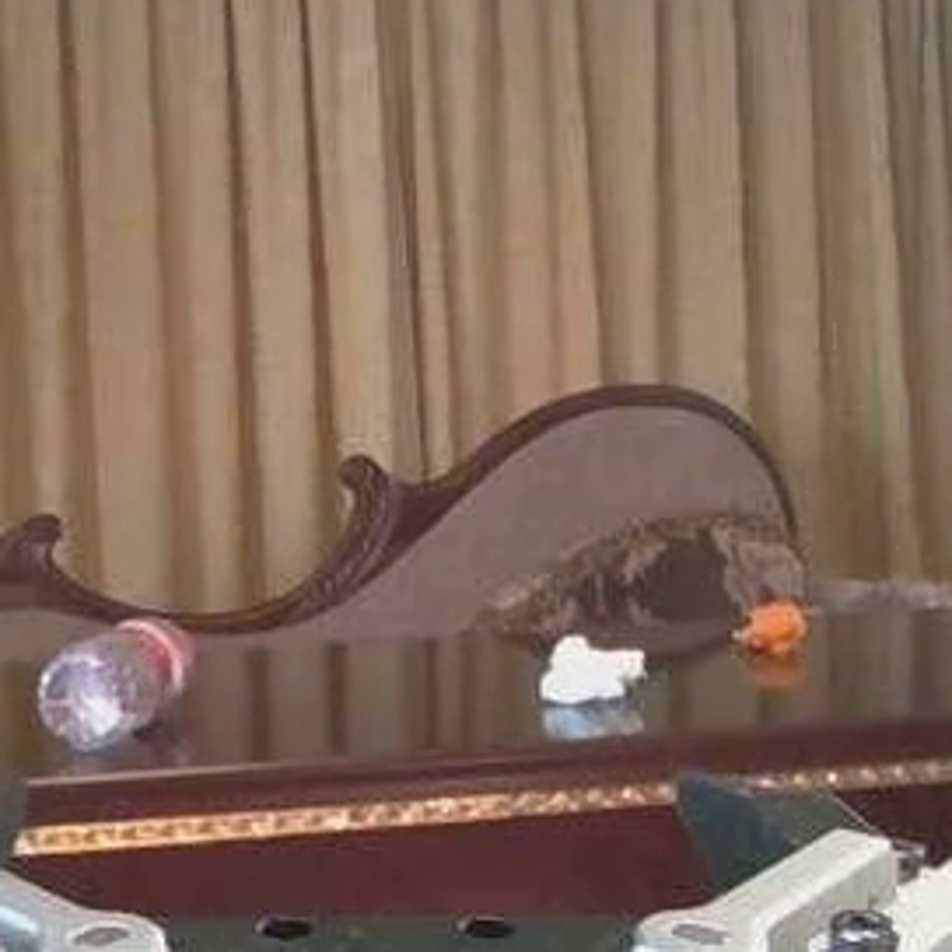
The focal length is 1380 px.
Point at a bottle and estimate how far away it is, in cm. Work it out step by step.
Location: (110, 684)
Opposite edges: (92, 635), (139, 729)
Apparent span = √((139 − 92)² + (729 − 635)²) = 105 px
True span ≈ 6.6 cm
Distance from the camera = focal length × true span / apparent span = 1380 × 6.6 / 105 = 86.7 cm
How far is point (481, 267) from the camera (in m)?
3.047
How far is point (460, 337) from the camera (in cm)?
302.6
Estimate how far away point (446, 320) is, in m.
3.022
